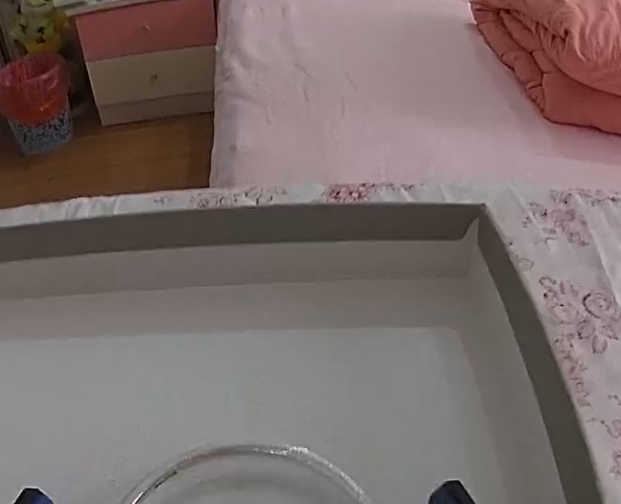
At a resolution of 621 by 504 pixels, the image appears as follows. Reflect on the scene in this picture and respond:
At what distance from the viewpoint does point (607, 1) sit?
0.90 meters

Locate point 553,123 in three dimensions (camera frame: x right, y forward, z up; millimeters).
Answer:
(451, 967, 250)

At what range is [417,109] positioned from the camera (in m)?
0.97

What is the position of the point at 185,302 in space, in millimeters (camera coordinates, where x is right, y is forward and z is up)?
(-44, 198, -18)

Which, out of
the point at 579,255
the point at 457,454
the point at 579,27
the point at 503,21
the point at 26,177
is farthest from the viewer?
the point at 26,177

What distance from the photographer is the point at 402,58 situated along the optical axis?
3.734 feet

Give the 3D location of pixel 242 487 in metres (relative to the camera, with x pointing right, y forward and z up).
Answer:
(-0.018, 0.148, -0.066)

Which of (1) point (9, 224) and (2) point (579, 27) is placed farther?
(2) point (579, 27)

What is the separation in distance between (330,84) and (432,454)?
3.155ft

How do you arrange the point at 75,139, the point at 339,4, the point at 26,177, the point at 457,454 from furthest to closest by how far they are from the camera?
the point at 75,139
the point at 26,177
the point at 339,4
the point at 457,454

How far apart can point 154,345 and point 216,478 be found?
0.06 metres

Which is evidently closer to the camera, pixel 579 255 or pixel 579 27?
pixel 579 255

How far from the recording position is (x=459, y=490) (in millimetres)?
100

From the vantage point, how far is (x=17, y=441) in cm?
15.6

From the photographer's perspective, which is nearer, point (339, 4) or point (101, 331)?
point (101, 331)

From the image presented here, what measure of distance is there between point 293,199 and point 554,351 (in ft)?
0.34

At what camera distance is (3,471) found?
0.15 m

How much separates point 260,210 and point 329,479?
3.61 inches

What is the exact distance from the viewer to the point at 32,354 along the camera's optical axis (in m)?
0.18

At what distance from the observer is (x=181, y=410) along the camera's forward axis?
16.7 centimetres

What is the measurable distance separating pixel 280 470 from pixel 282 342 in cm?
4.7

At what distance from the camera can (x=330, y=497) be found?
146mm

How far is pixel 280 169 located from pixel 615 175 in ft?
1.83
